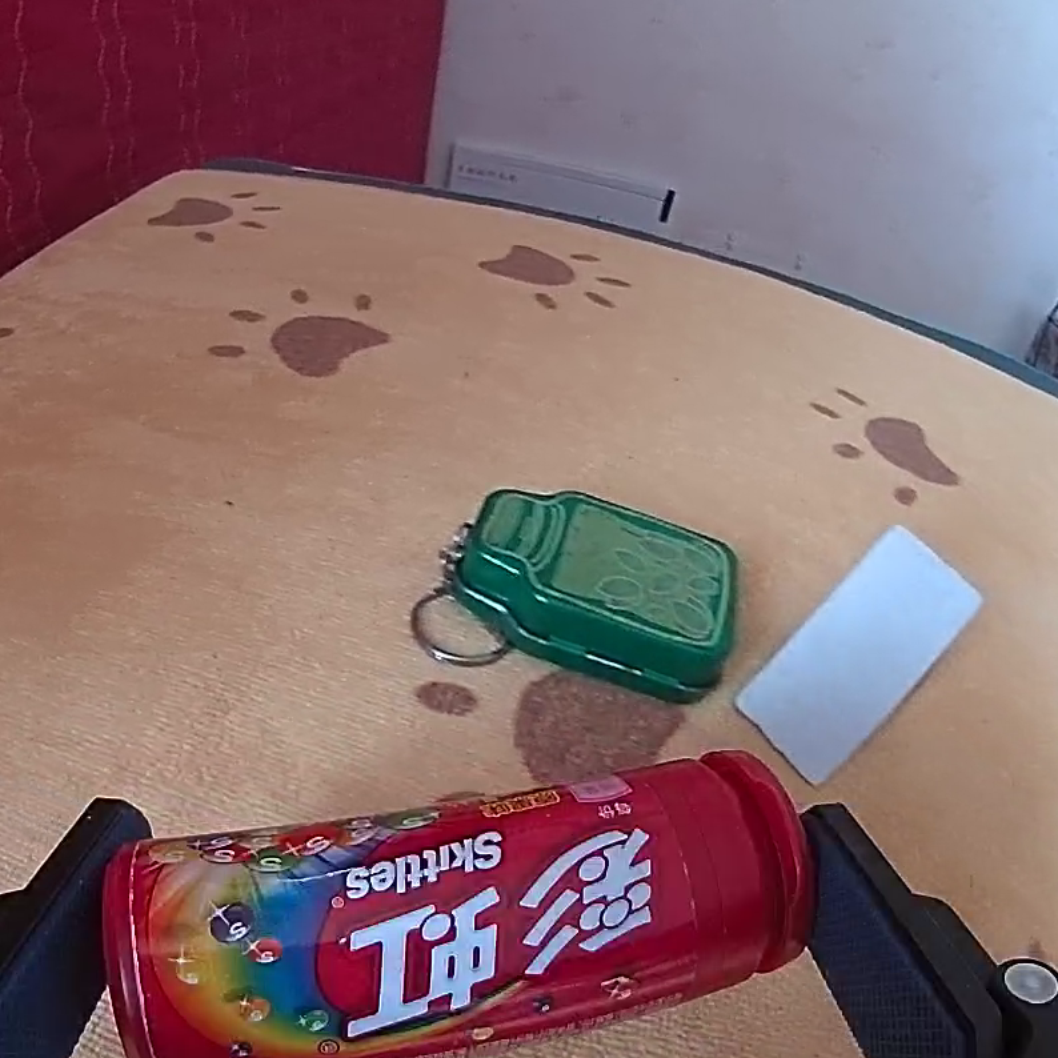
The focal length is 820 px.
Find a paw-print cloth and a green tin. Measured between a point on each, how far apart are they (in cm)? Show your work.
Paw-print cloth: at (64, 538), depth ≈ 19.3 cm
Green tin: at (618, 592), depth ≈ 17.7 cm
Difference in the image plane ≈ 13.7 cm
Depth difference = 19.3 - 17.7 = 1.6 cm
Distance = √(difference in the image plane² + depth difference²) = √(13.7² + 1.6²) = 13.8 cm
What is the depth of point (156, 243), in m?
0.325
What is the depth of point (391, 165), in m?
1.077
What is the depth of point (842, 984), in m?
0.087
